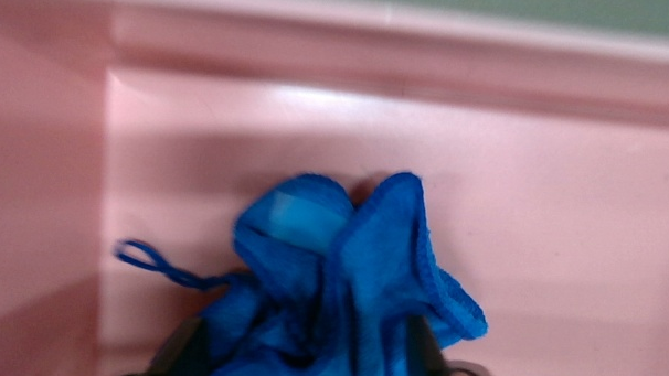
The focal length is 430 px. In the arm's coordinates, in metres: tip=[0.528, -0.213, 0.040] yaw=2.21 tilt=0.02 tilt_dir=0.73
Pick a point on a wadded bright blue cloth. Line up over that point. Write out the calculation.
Wadded bright blue cloth: at (331, 323)
Spot straight below the gripper: (309, 298)
Gap right in the picture ≈ 0.010 m
Gap up in the picture ≈ -0.006 m
Picture right, in the arm's axes = (cos(yaw), sin(yaw)) = (cos(2.21), sin(2.21)) = (-0.597, 0.803)
Picture up, in the arm's axes = (-sin(yaw), cos(yaw)) = (-0.803, -0.597)
Move = gap right × picture right + gap up × picture up = 0.010 × (-0.597, 0.803) + (-0.006) × (-0.803, -0.597) = (-0.001, 0.012) m
New position = tip + move = (0.528, -0.213) + (-0.001, 0.012) = (0.527, -0.201) m
Distance to move = √((-0.001)² + 0.012²) = 0.012 m
Lined up already (within 0.02 m)? 0.012 < 0.02, so yes
